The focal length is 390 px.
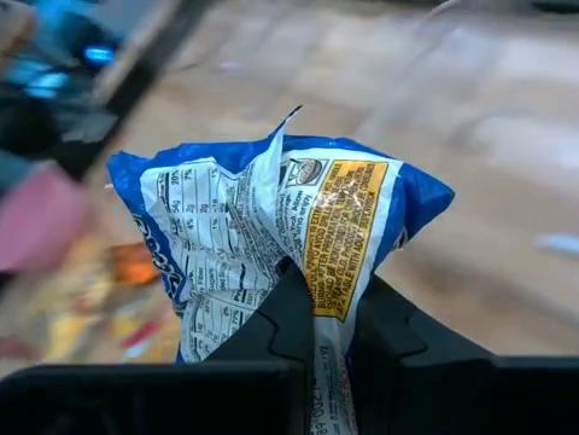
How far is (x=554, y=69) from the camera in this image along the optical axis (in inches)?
12.00

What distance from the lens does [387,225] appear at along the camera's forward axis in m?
0.090

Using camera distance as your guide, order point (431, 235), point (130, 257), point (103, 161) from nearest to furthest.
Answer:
point (431, 235) < point (130, 257) < point (103, 161)

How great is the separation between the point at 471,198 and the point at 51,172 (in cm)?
55.6

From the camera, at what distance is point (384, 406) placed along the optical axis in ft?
0.231

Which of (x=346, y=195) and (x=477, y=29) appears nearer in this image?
(x=346, y=195)

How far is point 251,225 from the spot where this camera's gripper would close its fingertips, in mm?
27

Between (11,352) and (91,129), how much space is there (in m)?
0.332

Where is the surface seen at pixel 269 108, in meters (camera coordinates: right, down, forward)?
(-0.023, -0.127, 0.458)

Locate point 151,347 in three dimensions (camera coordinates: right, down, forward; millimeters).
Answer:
(-119, 112, 342)

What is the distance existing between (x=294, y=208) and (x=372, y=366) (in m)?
0.040

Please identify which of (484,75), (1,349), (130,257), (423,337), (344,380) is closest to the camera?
(423,337)

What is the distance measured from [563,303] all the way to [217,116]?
0.412 metres

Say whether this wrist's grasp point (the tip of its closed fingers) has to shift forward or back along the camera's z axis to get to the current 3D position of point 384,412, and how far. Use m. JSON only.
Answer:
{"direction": "back", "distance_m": 0.039}

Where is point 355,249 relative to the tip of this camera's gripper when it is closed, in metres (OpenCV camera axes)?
(0.003, -0.010, -0.020)

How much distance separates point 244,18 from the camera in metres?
0.562

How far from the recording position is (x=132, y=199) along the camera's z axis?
5.00 inches

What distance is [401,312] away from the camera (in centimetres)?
7.6

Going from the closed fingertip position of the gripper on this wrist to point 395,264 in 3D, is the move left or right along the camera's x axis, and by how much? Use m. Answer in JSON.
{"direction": "right", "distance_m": 0.071}

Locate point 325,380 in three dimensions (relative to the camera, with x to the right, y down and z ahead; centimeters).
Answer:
(0.8, 3.7, 8.9)

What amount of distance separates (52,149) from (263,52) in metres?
0.347

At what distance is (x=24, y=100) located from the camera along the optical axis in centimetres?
55.0

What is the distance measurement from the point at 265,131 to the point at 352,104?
104mm

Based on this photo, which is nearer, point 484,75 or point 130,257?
point 484,75

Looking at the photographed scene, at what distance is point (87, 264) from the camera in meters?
0.509

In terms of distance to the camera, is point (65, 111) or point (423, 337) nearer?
point (423, 337)

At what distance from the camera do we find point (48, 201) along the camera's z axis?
504mm
